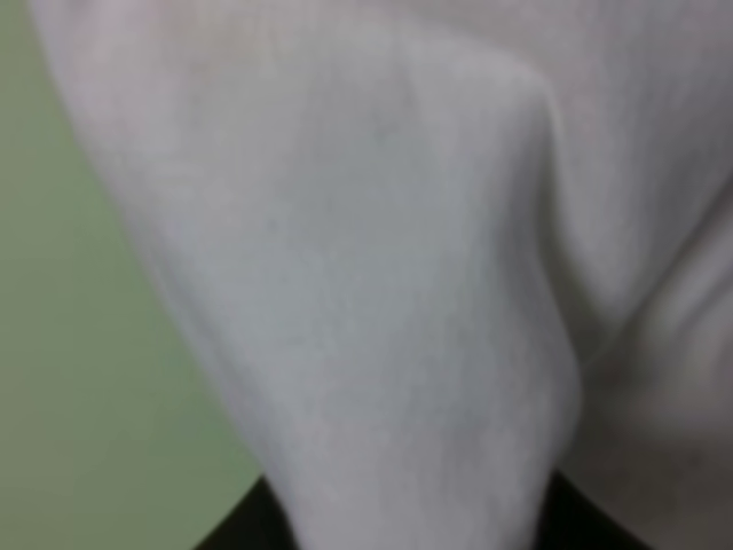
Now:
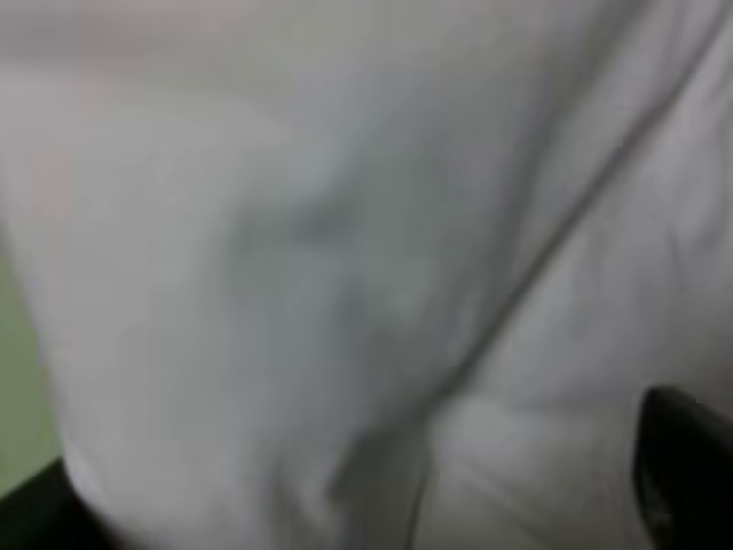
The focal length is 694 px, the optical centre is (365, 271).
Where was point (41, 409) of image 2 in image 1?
out of view
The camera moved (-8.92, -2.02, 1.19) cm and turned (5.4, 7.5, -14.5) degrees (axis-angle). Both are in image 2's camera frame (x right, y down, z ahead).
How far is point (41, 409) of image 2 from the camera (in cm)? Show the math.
In image 1: out of view, so can't triangulate
Estimated depth ≈ 20.8 cm
